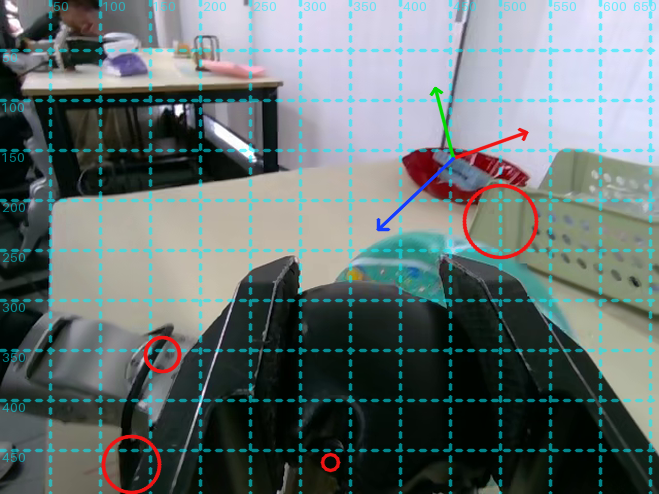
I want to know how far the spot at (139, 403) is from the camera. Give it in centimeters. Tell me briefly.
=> Depth: 23.1cm.
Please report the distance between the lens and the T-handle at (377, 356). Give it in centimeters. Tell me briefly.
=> About 6.8cm from the camera.
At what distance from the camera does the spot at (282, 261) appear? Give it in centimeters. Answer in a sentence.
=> The depth is 8.9cm.
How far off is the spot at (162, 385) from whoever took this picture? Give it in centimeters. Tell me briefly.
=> Estimated at 24.0cm.
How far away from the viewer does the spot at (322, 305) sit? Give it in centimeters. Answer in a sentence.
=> It's roughly 7.9cm from the lens.
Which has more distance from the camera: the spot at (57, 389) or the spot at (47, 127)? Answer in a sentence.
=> That would be the spot at (47, 127).
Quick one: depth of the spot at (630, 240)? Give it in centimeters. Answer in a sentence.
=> Its depth is about 43.6cm.
